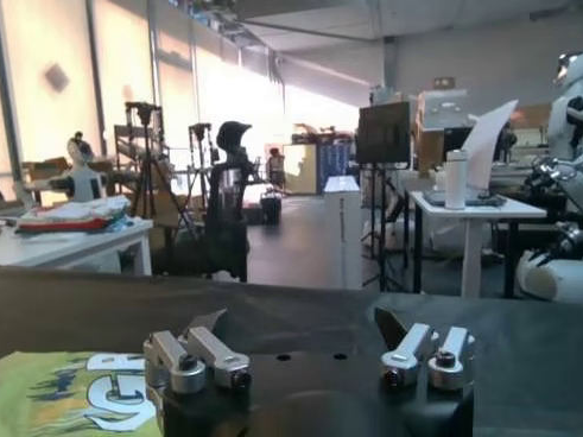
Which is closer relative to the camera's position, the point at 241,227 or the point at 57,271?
the point at 57,271

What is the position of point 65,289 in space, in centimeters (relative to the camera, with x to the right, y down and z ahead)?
(-40.7, 12.7, 69.0)

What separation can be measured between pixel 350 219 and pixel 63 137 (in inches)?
166.02

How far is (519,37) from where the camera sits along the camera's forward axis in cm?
637.6

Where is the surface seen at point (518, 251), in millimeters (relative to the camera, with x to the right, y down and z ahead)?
(2017, 291, 3485)

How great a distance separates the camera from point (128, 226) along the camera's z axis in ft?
4.247

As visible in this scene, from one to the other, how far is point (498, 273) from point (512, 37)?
5.156 meters

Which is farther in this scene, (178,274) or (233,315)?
(178,274)

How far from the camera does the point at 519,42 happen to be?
639.0 centimetres

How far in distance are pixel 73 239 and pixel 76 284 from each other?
1.516ft

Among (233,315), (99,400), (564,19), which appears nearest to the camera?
(99,400)

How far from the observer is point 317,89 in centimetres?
673.5

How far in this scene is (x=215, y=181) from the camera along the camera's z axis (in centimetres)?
197.7

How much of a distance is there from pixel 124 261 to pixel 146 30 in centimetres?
390.4

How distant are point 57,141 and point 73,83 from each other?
708mm

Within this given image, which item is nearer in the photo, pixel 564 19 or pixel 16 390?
pixel 16 390

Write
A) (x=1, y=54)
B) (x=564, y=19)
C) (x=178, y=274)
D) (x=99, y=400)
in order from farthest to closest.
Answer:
1. (x=564, y=19)
2. (x=1, y=54)
3. (x=178, y=274)
4. (x=99, y=400)

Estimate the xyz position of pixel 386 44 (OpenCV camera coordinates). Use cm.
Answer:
(157.3, -288.3, 652.8)

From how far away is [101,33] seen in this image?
4.710m

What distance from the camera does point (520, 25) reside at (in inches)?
249.06

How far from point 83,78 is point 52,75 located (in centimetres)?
40.0

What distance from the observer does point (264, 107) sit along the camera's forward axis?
675.4 cm

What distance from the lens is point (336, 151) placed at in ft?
22.384
